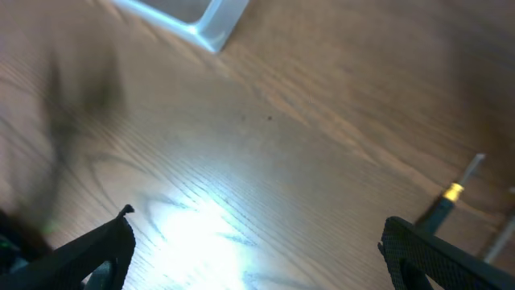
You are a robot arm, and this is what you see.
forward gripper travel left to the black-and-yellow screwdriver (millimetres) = 180
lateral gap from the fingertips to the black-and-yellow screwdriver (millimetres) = right by 216
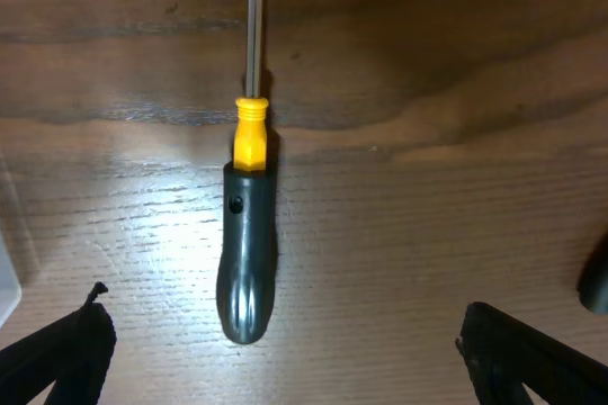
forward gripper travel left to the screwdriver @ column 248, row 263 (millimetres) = 39
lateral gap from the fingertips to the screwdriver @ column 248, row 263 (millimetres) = left by 13
